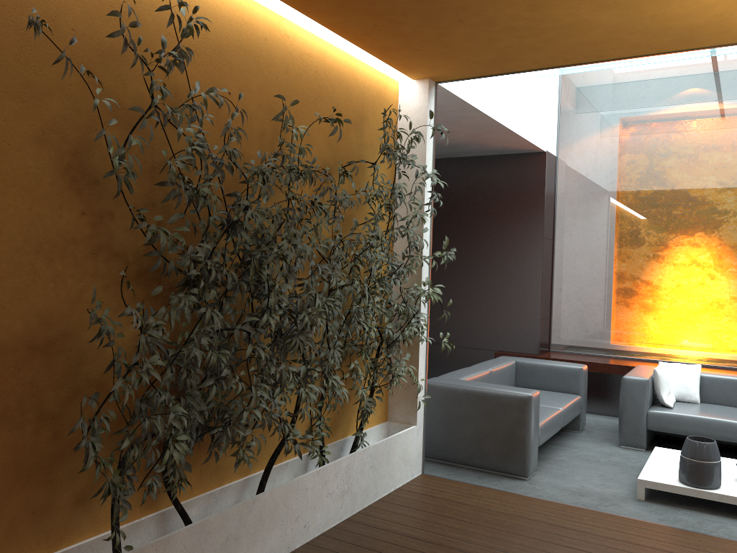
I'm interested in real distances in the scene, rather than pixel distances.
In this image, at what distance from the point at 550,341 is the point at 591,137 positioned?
8.31 ft

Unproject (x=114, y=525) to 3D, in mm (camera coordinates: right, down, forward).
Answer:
(-1017, 997, 2551)

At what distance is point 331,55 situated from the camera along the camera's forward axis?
409 centimetres

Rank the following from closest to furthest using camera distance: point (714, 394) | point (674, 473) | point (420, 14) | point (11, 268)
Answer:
point (11, 268), point (420, 14), point (674, 473), point (714, 394)

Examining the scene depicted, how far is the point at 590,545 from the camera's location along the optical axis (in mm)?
3699

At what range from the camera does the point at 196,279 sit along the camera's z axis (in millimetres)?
2933

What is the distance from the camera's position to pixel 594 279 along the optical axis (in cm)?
767

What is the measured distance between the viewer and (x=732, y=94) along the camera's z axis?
22.8ft

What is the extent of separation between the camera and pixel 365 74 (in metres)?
4.45

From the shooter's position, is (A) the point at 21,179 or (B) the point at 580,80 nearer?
(A) the point at 21,179

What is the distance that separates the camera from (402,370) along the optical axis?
4.42 metres

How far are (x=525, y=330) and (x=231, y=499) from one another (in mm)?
4970

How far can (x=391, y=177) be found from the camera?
190 inches

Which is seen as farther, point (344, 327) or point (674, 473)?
point (674, 473)

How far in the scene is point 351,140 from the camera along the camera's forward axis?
433cm

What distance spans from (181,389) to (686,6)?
125 inches

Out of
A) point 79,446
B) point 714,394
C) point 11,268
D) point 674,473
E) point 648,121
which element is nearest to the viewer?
point 79,446

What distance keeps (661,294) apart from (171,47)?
6199 millimetres

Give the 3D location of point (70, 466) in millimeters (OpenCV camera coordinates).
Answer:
(-1214, 774, 2604)

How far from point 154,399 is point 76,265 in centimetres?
63

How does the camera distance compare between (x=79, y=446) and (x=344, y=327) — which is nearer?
(x=79, y=446)

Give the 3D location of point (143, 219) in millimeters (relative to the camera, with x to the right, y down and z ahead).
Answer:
(-952, -239, 2702)

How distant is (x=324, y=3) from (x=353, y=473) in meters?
2.78
